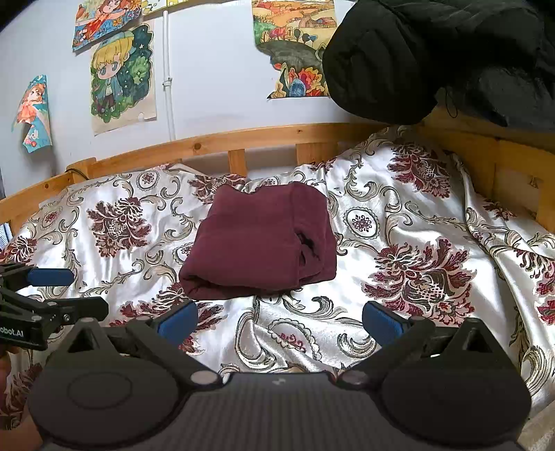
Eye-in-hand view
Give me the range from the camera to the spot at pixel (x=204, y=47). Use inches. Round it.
23

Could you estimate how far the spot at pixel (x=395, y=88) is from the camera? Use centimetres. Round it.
39

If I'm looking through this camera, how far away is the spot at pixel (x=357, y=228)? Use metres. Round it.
0.45

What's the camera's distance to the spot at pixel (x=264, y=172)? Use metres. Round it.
0.72

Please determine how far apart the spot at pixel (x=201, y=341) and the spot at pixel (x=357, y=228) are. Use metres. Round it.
0.33

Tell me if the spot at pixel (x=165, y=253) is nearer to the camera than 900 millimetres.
Yep.

